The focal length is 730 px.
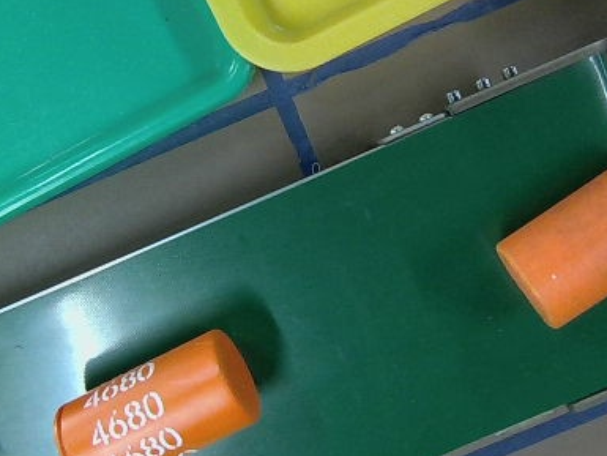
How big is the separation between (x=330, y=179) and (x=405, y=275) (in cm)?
5.7

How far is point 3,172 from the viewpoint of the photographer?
40.7 cm

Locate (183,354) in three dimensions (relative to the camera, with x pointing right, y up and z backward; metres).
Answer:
(-0.054, -0.057, -0.335)

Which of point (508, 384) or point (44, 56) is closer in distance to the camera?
point (508, 384)

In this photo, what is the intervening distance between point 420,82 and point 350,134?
47 millimetres

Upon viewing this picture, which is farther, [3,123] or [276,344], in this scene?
[3,123]

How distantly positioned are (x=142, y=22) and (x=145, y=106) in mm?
44

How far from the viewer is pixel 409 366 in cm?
34.6

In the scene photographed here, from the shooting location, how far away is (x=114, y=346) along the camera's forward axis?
1.158 ft

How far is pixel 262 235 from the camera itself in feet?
1.120

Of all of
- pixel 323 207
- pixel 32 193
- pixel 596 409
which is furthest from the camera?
pixel 596 409

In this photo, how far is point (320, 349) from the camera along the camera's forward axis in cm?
34.8

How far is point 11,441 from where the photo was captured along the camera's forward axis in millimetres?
361

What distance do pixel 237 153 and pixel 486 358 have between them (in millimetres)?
172

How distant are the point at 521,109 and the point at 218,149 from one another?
0.538 feet

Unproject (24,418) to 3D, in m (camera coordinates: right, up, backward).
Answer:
(-0.134, -0.092, -0.359)

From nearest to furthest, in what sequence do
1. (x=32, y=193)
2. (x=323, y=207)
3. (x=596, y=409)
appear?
1. (x=323, y=207)
2. (x=32, y=193)
3. (x=596, y=409)

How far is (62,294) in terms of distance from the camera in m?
0.349

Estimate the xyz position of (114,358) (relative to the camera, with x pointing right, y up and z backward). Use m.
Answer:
(-0.090, -0.062, -0.354)

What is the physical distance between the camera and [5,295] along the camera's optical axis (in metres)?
0.420

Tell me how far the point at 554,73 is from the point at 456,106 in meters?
0.047

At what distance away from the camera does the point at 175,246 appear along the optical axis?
0.344 meters

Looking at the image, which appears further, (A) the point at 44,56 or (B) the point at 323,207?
(A) the point at 44,56
